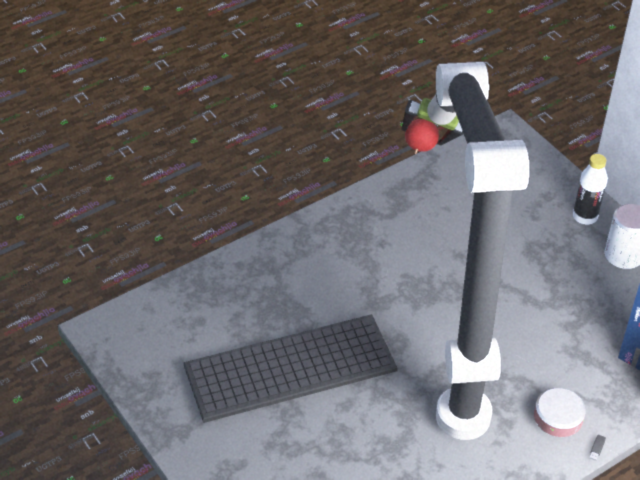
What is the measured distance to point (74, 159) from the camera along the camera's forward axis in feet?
13.392

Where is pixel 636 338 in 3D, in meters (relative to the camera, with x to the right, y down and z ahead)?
(0.557, 0.173, 2.406)

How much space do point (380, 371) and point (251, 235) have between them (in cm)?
41.3

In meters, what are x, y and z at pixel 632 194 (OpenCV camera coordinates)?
(0.740, -0.108, 3.240)

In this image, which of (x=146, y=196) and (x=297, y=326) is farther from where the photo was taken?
(x=146, y=196)

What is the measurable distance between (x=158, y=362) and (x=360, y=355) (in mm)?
361

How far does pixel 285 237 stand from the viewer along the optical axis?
265.7cm

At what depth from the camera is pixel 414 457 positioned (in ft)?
7.609

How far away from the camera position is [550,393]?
7.782ft

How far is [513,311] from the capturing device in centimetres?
254.1

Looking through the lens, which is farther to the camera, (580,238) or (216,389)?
(580,238)

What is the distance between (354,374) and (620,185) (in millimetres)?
1133

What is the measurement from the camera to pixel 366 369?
2.422 metres

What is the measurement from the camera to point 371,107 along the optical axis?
426.3cm

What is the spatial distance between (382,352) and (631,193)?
3.469 ft

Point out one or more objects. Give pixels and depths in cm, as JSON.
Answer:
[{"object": "can", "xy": [624, 237], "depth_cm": 255.4}]

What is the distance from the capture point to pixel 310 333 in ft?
8.120

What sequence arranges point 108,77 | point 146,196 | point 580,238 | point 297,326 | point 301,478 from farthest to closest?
point 108,77 → point 146,196 → point 580,238 → point 297,326 → point 301,478
